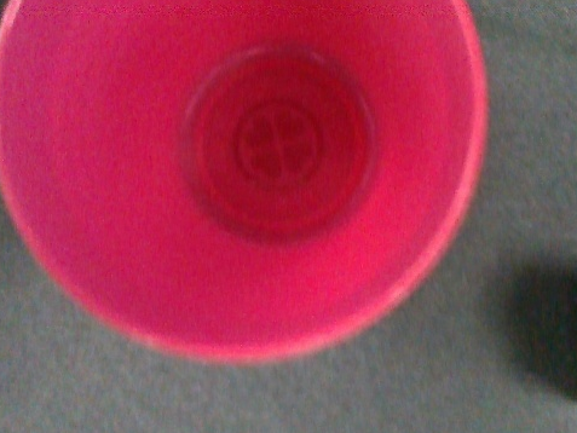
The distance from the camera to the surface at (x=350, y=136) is 19.4 centimetres.
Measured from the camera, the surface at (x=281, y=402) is 19.9 centimetres away.
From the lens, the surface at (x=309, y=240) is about 19.3 centimetres away.
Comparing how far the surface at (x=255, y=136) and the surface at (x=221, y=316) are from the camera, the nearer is the surface at (x=221, y=316).
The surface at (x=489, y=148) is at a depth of 19.4 centimetres.
